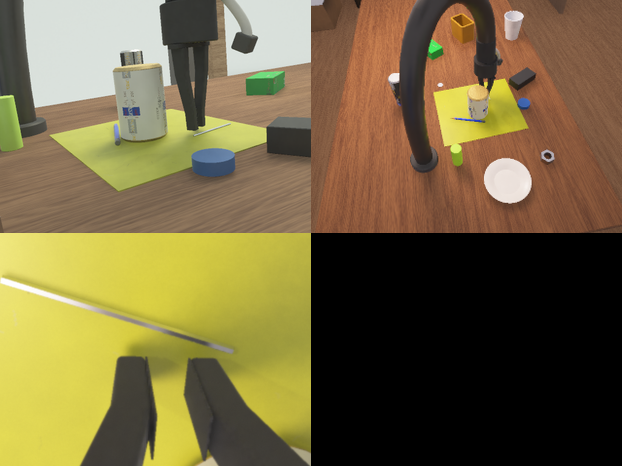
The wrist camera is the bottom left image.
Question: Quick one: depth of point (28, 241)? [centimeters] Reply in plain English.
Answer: Somewhere near 10.8 cm.

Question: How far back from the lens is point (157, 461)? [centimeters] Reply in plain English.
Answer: Point (157, 461) sits about 15.7 cm away.

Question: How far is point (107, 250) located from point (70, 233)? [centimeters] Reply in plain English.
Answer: Approximately 1.3 cm.

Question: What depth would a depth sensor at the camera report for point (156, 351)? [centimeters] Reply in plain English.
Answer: Looks like 13.2 cm.

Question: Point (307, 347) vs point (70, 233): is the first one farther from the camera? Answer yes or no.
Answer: yes

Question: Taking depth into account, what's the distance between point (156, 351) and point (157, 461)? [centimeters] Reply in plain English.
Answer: I get 5.2 cm.

